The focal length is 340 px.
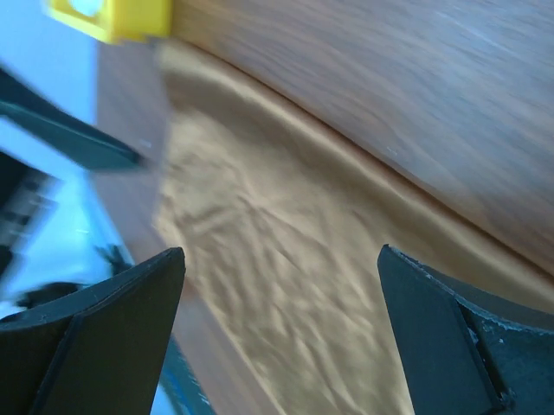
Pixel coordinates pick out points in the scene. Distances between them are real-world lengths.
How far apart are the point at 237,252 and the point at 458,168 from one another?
0.205m

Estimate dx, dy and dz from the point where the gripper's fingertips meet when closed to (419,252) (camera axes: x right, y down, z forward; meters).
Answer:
(0.073, 0.003, 0.030)

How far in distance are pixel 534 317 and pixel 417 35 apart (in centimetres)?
14.1

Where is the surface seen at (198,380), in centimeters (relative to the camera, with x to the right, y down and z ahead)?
(-10.8, 21.3, 42.9)

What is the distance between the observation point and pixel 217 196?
0.320m

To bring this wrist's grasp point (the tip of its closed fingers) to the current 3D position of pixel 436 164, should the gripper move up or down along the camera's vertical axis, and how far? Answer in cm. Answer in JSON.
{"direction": "up", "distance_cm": 4.1}

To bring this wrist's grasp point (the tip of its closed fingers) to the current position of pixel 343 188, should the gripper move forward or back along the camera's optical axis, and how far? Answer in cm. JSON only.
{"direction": "forward", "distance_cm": 6.0}

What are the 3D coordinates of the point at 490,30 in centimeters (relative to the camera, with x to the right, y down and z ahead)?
(8.6, -7.6, 14.0)

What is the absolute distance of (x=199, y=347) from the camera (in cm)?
40.8

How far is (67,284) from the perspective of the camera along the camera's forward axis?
1.622 ft

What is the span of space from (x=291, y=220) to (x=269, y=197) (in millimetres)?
28

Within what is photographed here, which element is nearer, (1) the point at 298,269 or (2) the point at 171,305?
(2) the point at 171,305

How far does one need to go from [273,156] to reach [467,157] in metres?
0.136

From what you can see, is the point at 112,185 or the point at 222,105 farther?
the point at 112,185

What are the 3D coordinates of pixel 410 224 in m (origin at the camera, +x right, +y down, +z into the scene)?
(0.067, 0.006, 0.180)

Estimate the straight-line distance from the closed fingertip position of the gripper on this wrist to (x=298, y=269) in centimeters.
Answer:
10.7

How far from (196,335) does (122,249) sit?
0.256 meters

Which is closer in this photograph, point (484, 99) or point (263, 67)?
point (484, 99)

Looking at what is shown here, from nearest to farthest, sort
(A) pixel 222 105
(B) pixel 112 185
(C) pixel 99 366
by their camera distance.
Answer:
(C) pixel 99 366, (A) pixel 222 105, (B) pixel 112 185

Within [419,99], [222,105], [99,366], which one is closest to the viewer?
[99,366]

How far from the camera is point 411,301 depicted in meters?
0.113

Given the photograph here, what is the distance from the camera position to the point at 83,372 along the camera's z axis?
0.075 m

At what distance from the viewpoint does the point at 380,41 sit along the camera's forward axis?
177 millimetres

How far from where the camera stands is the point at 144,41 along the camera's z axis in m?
0.385

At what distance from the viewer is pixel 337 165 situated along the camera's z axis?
0.691 ft

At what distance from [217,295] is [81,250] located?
1.904ft

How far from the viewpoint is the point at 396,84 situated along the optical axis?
6.84 inches
